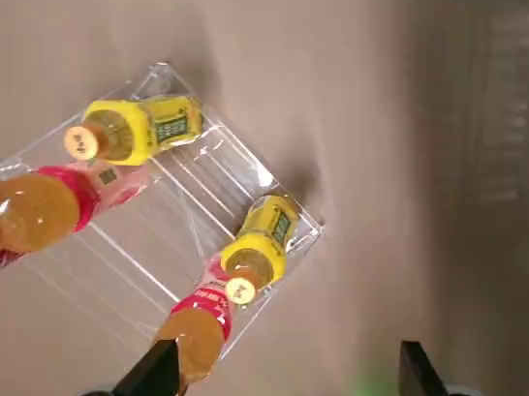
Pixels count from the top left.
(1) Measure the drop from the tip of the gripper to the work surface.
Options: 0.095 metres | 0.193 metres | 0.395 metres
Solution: 0.395 metres
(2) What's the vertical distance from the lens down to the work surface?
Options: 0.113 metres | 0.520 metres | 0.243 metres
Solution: 0.520 metres
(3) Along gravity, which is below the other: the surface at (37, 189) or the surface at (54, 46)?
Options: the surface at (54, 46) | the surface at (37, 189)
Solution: the surface at (54, 46)
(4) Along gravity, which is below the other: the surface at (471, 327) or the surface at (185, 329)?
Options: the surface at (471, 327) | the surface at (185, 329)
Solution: the surface at (471, 327)
